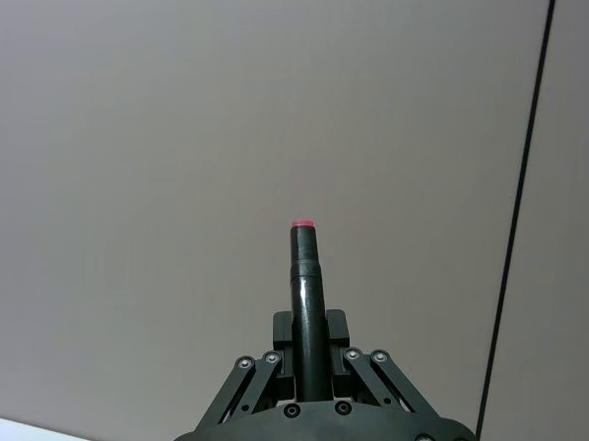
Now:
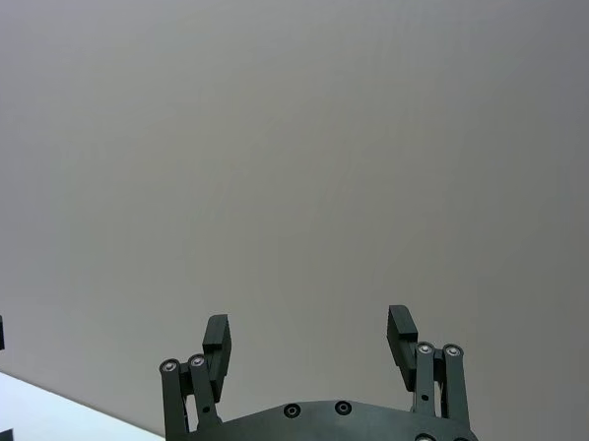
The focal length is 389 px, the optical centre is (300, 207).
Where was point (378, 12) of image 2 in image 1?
[284, 41]
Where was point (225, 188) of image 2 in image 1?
[151, 208]
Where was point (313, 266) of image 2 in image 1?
[240, 277]
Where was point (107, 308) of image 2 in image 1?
[42, 329]
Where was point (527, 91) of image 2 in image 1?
[415, 115]
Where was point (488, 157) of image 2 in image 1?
[386, 174]
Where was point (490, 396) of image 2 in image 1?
hidden
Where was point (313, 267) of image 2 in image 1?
[240, 277]
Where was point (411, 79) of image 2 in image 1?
[316, 103]
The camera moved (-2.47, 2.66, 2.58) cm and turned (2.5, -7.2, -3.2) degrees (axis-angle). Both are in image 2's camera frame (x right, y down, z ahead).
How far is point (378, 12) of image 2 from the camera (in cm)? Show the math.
Same point in image 1: (284, 41)
Lens distortion: small
Without the rotation = (284, 41) rotated by (-2.5, 7.2, 3.2) degrees = (342, 61)
Shift in y = 61 − 12 = 49 px
Pixels from centre = 61 − 207 = -146 px
Depth = (focal length × move down − pixels from centre × move ahead) ÷ shift = (389 × 2.66 − (-146) × 2.58) ÷ 49 = (1034.74 − (-376.68)) ÷ 49 = 1411.42 ÷ 49 = 28.8 cm
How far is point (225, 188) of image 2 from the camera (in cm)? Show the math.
Same point in image 1: (151, 208)
Lens distortion: small
Without the rotation = (151, 208) rotated by (-2.5, 7.2, 3.2) degrees = (204, 218)
Shift in y = 218 − 188 = 30 px
Pixels from centre = 218 − 207 = 11 px
Depth = (focal length × move down − pixels from centre × move ahead) ÷ shift = (389 × 2.66 − 11 × 2.58) ÷ 30 = (1034.74 − 28.38) ÷ 30 = 1006.36 ÷ 30 = 33.5 cm
